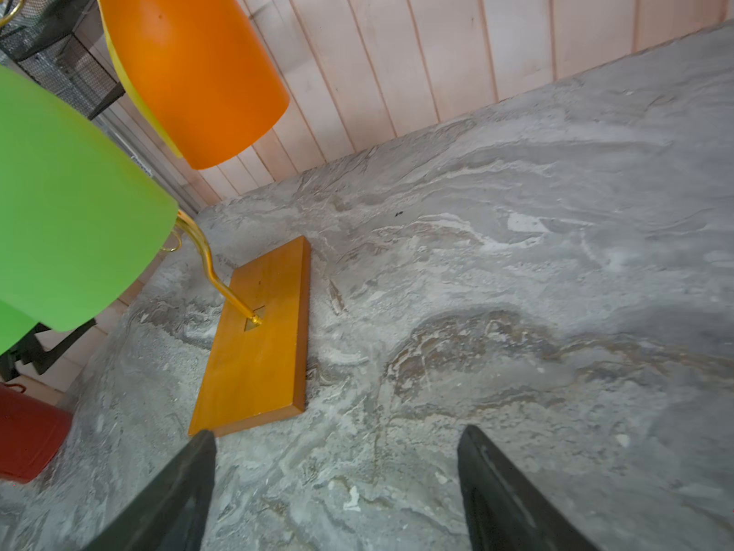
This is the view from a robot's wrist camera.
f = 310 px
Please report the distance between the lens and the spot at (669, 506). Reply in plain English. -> The range from the camera to the spot at (669, 506) is 157 millimetres.
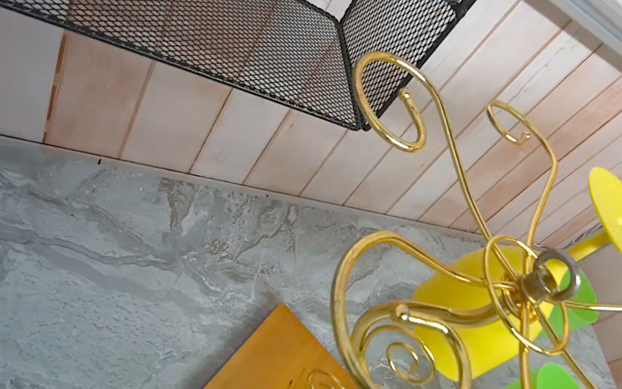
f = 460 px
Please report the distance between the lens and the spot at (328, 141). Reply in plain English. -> The range from the camera to the spot at (328, 141) is 546 millimetres.
